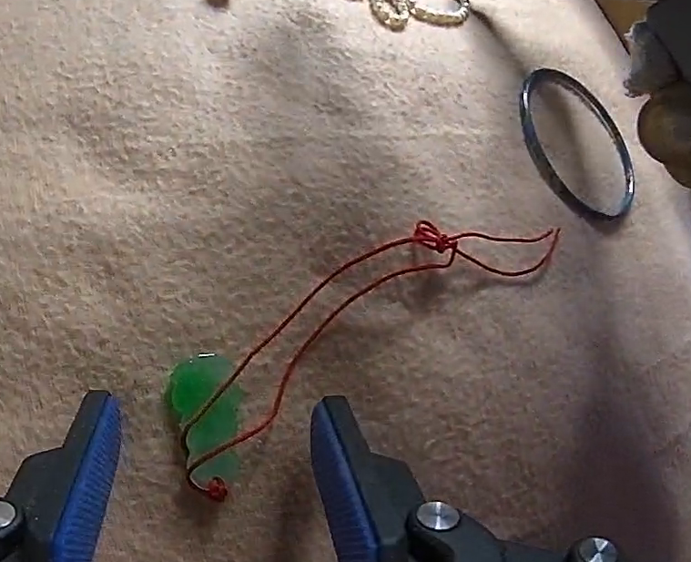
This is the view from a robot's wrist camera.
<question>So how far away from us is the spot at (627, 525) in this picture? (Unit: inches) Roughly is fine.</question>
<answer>Approx. 7 inches.</answer>
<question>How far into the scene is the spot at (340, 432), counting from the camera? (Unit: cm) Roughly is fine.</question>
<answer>Approx. 10 centimeters.</answer>
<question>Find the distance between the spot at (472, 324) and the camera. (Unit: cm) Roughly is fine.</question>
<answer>Approx. 16 centimeters.</answer>
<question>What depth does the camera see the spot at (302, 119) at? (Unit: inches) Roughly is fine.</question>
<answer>Approx. 6 inches.</answer>
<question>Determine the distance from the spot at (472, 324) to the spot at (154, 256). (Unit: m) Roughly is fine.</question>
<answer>Approx. 0.09 meters.</answer>
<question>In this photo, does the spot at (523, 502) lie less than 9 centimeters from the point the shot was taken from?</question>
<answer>No.</answer>
